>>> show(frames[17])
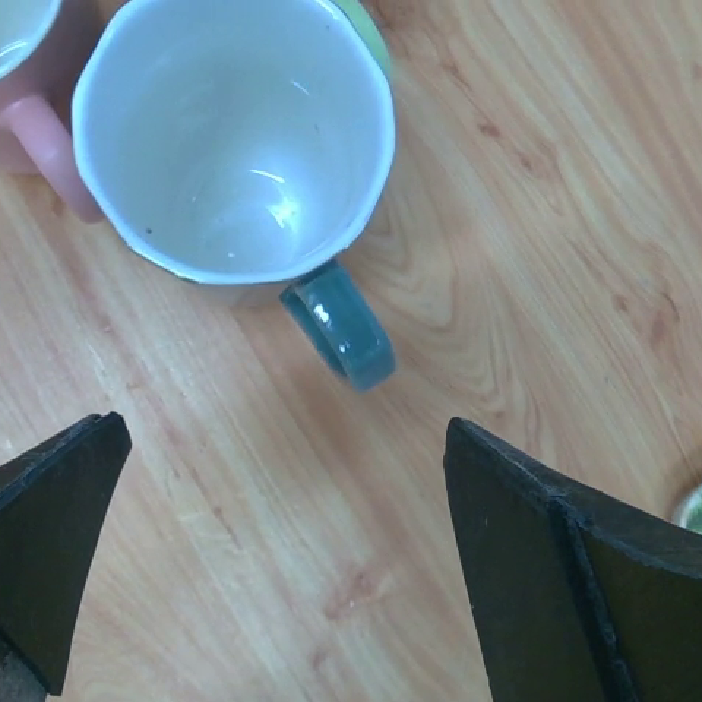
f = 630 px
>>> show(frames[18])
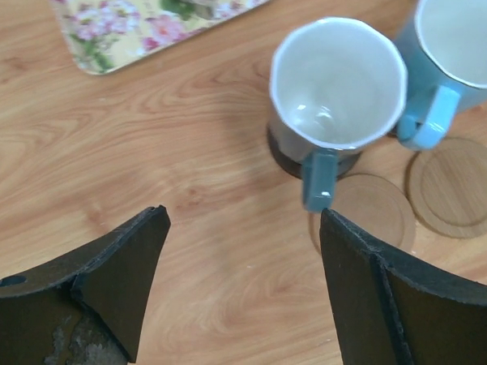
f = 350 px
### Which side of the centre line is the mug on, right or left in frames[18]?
Right.

